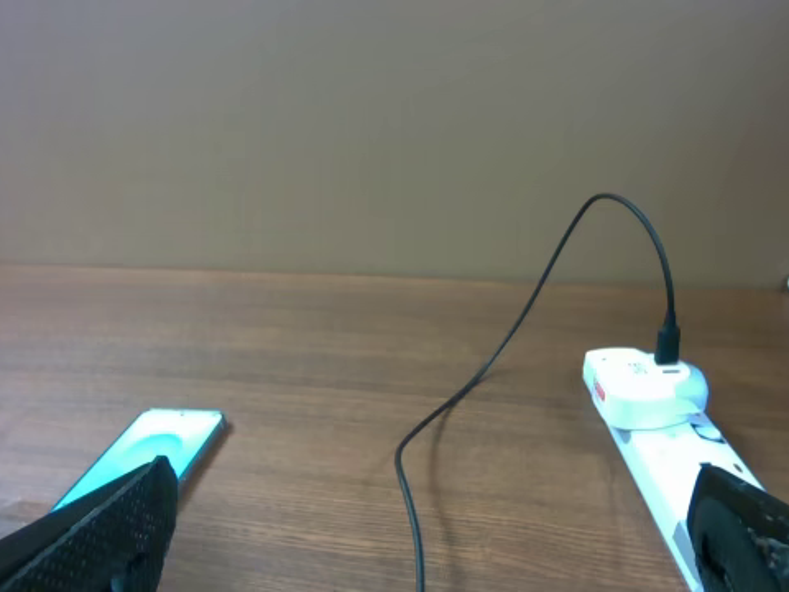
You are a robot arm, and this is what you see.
fingertips to the phone at column 173, row 433 - 35.1 cm
